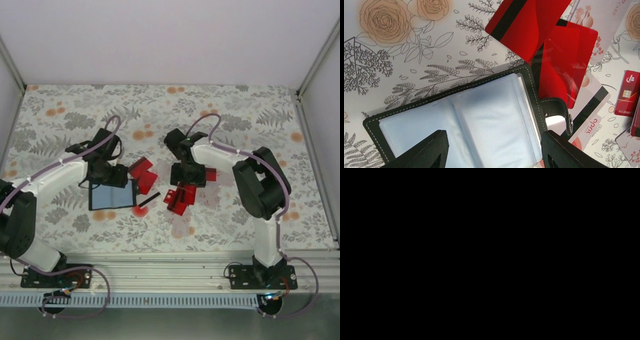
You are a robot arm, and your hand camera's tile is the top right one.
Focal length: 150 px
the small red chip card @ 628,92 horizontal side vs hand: Right
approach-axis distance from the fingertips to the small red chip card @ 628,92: 8.7 cm
